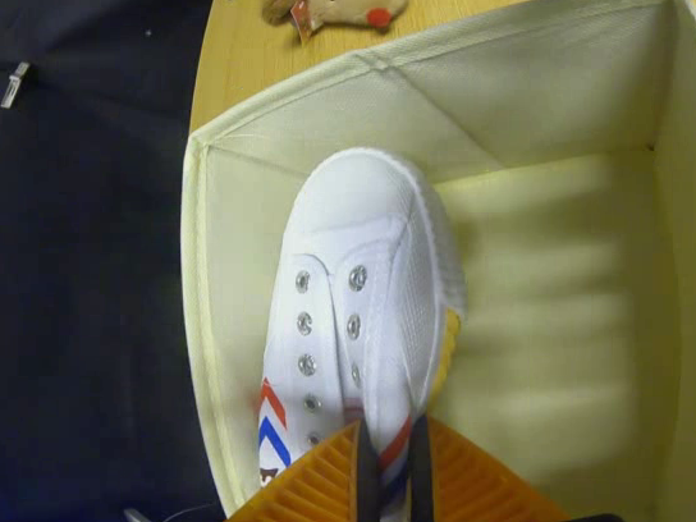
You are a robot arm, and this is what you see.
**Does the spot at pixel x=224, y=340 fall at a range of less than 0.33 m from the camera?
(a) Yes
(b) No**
(a) Yes

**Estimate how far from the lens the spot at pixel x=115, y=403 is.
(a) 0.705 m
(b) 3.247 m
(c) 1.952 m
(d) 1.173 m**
(a) 0.705 m

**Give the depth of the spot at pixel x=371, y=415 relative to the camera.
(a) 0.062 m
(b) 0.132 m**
(b) 0.132 m

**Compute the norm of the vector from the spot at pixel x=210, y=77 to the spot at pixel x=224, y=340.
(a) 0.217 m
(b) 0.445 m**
(b) 0.445 m

